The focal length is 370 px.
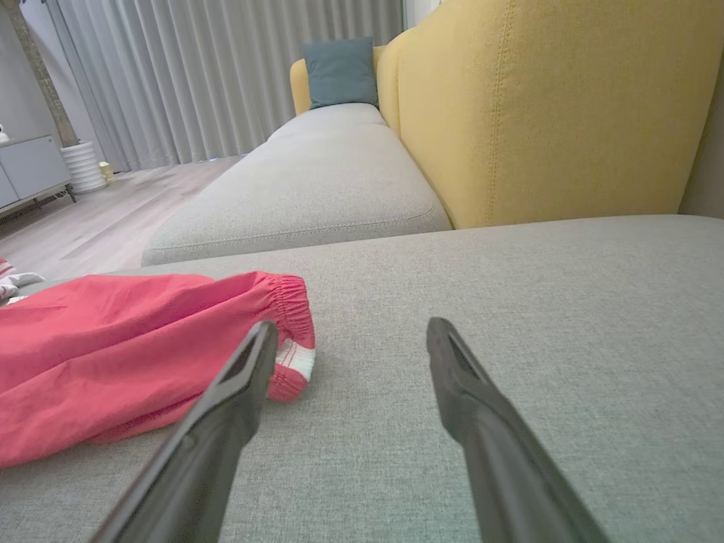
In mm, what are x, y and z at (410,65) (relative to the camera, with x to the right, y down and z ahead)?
(141, -600, 1132)

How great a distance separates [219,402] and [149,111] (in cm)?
422.7

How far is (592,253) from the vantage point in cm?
34.3

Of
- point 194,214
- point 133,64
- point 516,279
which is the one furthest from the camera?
point 133,64

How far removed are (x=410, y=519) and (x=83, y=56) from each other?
14.674 ft

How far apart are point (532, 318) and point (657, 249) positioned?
177 millimetres

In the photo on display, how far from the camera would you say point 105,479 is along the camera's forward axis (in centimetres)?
18.1

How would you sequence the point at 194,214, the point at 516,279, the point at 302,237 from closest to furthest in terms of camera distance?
the point at 516,279 < the point at 302,237 < the point at 194,214

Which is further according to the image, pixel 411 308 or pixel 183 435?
pixel 411 308

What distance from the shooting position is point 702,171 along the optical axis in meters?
0.530

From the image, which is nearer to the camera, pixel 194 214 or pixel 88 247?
pixel 194 214

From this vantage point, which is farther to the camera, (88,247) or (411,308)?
(88,247)

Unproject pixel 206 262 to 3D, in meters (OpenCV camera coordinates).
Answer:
(-0.186, -0.010, 0.438)

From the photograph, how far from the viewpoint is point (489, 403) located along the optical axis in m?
0.075

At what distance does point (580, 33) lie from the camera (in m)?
0.454

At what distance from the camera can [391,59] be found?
1.660 meters

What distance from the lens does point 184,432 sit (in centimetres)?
6.9

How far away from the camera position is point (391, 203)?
650 millimetres

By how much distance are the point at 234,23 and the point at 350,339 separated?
12.605ft

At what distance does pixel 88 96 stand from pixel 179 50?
3.255 feet

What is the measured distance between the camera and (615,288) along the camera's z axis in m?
0.285

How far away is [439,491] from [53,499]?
0.198 metres

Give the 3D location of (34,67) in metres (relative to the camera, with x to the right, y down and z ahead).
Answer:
(-2.511, -1.574, 2.762)
